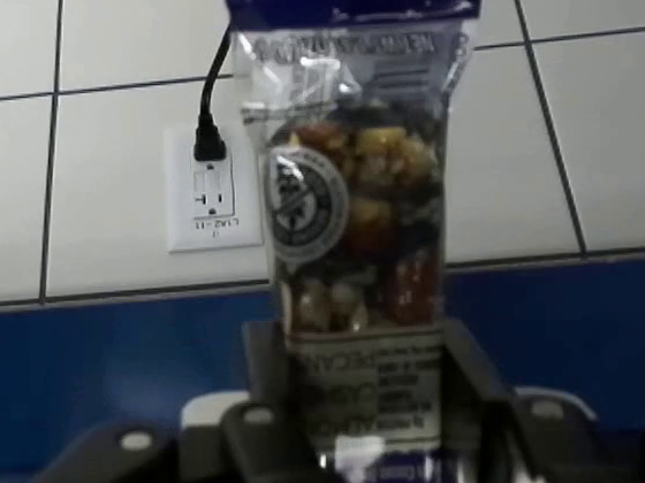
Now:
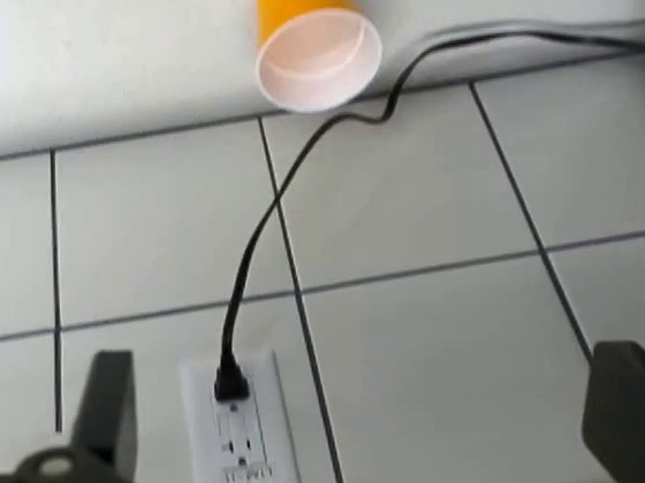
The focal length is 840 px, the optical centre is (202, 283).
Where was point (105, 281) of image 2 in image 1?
[103, 53]
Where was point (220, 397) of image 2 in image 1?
[199, 157]
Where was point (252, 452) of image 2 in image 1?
[222, 205]
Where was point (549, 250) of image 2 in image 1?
[535, 42]
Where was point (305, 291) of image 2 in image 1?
hidden
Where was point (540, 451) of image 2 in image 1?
[490, 220]
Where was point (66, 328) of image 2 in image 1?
[63, 92]
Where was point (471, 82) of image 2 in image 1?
out of view
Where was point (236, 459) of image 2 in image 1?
[207, 210]
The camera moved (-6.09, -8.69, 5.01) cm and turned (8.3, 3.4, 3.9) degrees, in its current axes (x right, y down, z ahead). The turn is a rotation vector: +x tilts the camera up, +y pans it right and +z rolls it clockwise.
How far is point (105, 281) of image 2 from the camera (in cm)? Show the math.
In image 1: (103, 53)
Lens distortion: small
Without the rotation = (103, 53) rotated by (-8.3, -3.4, -3.9) degrees = (44, 187)
Disparity in y = 187 - 281 = -94 px
Pixels from centre = 187 - 283 = -96 px
Depth = (focal length * move down - pixels from centre * move ahead) / disparity = (840 * (-8.69) - (-96) * 5.01) / (-94) = (-7299.6 - (-480.96)) / (-94) = -6818.64 / (-94) = 72.5 cm
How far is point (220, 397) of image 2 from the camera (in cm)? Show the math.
In image 1: (199, 157)
Lens distortion: small
Without the rotation = (199, 157) rotated by (-8.3, -3.4, -3.9) degrees = (145, 282)
Disparity in y = 282 - 397 = -115 px
Pixels from centre = 282 - 283 = -1 px
Depth = (focal length * move down - pixels from centre * move ahead) / disparity = (840 * (-8.69) - (-1) * 5.01) / (-115) = (-7299.6 - (-5.01)) / (-115) = -7294.59 / (-115) = 63.4 cm
